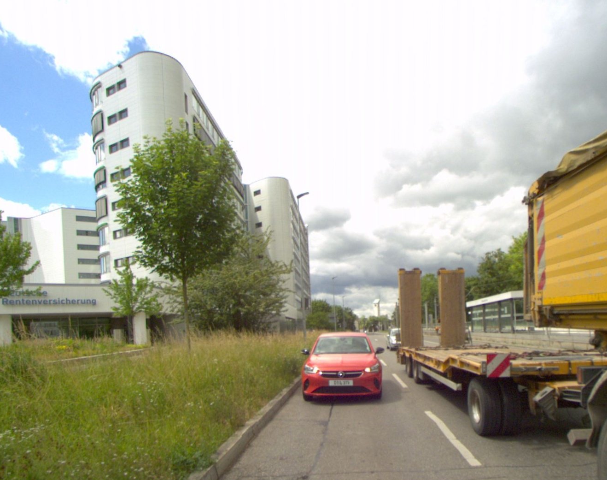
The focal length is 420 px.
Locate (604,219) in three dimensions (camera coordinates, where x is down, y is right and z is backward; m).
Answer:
(-0.13, 1.82, -2.40)

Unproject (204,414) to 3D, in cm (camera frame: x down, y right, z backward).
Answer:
(269, -151, -629)

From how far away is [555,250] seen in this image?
9.83 feet

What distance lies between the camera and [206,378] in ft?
23.3

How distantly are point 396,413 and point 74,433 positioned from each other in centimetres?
520

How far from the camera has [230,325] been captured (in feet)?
71.7

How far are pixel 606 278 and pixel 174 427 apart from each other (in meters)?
5.27

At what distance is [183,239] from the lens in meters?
11.7

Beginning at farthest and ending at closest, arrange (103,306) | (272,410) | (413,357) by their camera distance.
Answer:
(103,306) → (413,357) → (272,410)

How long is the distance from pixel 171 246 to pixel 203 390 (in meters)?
4.95

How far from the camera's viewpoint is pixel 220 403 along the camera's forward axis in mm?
6628

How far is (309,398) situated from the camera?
8.02m

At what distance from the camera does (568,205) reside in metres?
2.81

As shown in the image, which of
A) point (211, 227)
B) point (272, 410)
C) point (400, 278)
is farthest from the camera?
point (400, 278)

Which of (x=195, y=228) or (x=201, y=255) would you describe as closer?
(x=195, y=228)

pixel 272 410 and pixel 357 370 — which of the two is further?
pixel 357 370

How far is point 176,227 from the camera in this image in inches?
435

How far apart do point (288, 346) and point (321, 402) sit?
7384 mm

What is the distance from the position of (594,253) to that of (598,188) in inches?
15.3

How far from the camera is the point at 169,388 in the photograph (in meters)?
6.43

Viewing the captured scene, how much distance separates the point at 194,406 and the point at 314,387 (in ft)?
8.82

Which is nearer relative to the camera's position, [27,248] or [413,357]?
[413,357]

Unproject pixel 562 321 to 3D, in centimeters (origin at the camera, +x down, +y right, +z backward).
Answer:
(57, 188, -279)
